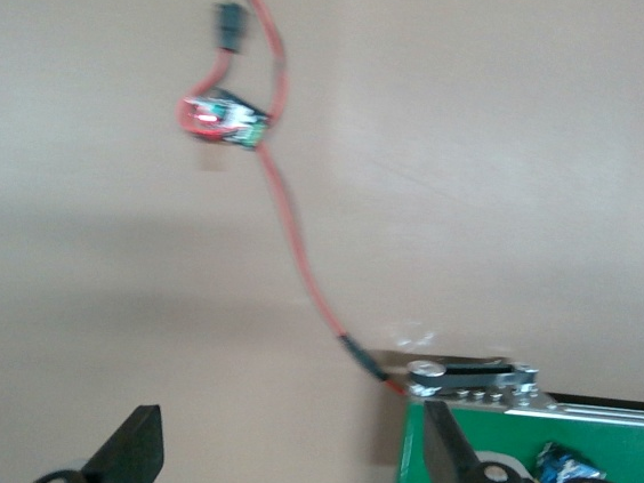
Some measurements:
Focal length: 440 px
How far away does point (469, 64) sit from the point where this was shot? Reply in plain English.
39.4 cm.
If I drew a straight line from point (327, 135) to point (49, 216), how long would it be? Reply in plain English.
It's about 25.5 cm.
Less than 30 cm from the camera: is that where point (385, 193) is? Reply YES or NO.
NO
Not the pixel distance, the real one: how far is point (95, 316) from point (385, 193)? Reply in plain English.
It comes to 28.7 cm.
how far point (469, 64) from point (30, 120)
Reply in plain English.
Close to 38.7 cm.
